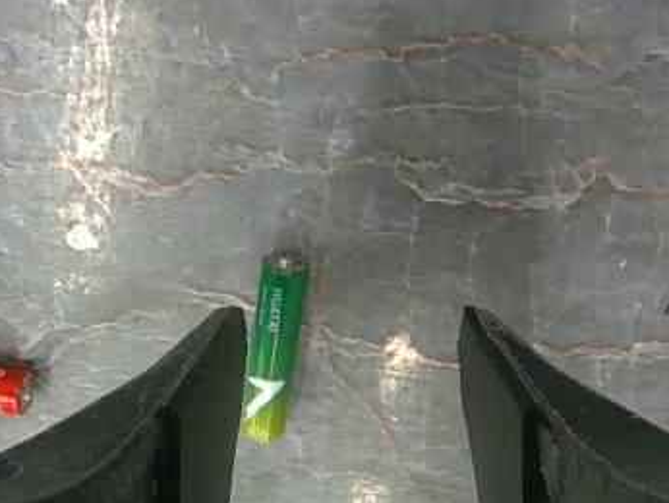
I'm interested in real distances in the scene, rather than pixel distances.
**What is the distance between the point at (x=617, y=111) and the point at (x=470, y=206), measured point to point?**
35 millimetres

**80 millimetres: is the point at (x=300, y=0) farther than that from the camera? Yes or no?**
Yes

**How far do you reckon the point at (x=308, y=370) is from the point at (x=0, y=306)?**
72 millimetres

